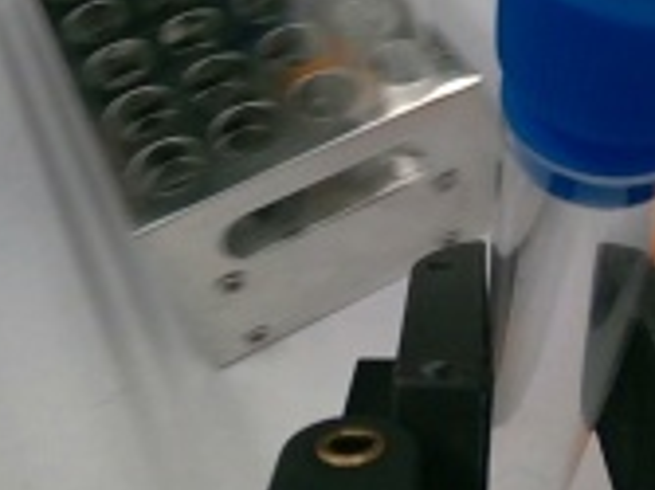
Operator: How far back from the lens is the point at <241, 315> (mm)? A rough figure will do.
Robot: 267
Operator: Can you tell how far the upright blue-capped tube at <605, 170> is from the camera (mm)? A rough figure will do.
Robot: 53
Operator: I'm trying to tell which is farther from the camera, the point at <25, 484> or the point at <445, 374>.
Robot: point at <25, 484>
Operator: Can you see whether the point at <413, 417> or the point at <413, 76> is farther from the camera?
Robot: point at <413, 76>
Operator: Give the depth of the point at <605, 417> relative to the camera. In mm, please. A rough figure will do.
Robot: 91
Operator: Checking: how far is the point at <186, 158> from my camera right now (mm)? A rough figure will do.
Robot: 236
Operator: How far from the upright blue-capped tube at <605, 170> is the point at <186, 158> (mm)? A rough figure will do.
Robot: 192
